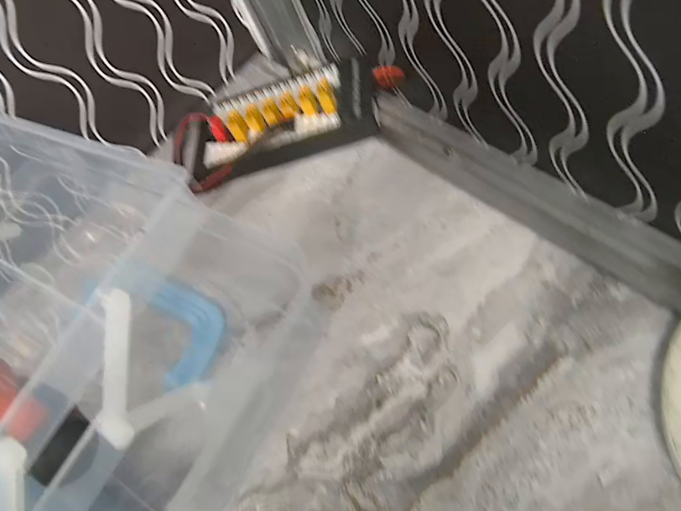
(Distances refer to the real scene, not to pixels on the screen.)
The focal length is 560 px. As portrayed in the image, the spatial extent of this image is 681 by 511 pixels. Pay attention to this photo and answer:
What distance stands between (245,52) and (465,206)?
0.303 meters

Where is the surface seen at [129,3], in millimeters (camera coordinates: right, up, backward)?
(-167, 185, -462)

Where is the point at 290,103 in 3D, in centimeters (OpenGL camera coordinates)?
(-3.6, 10.3, -42.1)

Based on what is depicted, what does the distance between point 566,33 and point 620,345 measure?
0.465 ft

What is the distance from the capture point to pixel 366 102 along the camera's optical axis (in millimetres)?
404

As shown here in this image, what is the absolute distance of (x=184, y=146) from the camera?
455 millimetres

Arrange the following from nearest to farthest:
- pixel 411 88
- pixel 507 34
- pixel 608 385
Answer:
1. pixel 608 385
2. pixel 507 34
3. pixel 411 88

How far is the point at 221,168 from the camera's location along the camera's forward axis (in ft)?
1.375

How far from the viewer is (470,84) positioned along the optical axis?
356 millimetres

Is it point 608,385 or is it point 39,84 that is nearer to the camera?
point 608,385

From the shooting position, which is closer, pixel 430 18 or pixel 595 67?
pixel 595 67

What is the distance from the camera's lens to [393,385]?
284 mm

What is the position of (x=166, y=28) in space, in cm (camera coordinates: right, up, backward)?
(-14.6, 17.7, -48.6)

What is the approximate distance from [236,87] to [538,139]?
0.297 meters

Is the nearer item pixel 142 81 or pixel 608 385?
pixel 608 385

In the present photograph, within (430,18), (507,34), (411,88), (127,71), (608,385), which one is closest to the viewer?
(608,385)

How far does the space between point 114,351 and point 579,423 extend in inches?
7.75

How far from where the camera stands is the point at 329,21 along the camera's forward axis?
17.81 inches

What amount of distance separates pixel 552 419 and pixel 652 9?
0.167 m

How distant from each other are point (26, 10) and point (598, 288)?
422 millimetres

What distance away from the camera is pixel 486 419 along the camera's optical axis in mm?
257

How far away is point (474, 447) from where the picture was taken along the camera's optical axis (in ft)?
0.828

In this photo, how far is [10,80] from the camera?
1.417 ft
